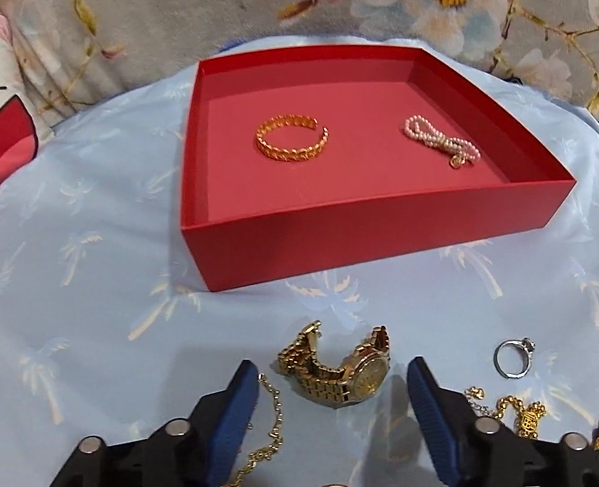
Q: Could you estimate how far the spot at x=387, y=335 is from the camera?
a. 28 centimeters
b. 3 centimeters
c. 7 centimeters
d. 14 centimeters
A: d
Q: Give an estimate of the distance between the spot at x=479, y=49 and the spot at x=387, y=335.
a. 100 centimeters
b. 45 centimeters
c. 480 centimeters
d. 219 centimeters
A: b
Q: Please report the distance between the lens and the spot at x=337, y=252.
a. 32 centimeters
b. 4 centimeters
c. 7 centimeters
d. 16 centimeters
A: d
Q: Distance of the spot at x=332, y=114 from the lens?
a. 5 centimeters
b. 27 centimeters
c. 16 centimeters
d. 9 centimeters
A: b
Q: Find out if the spot at x=479, y=49 is farther than 10 centimeters from the camera
a. Yes
b. No
A: a
Q: Is the spot at x=434, y=448 nearer to the camera than the spot at x=370, y=331, or the other way round?
a. the spot at x=370, y=331
b. the spot at x=434, y=448
A: b
Q: What distance is the spot at x=543, y=454 from the camera at?
a. 5 centimeters
b. 8 centimeters
A: a
Q: How much distance lies between the spot at x=543, y=454 and the spot at x=434, y=448, point to point?
a. 2 centimeters
b. 3 centimeters
A: b
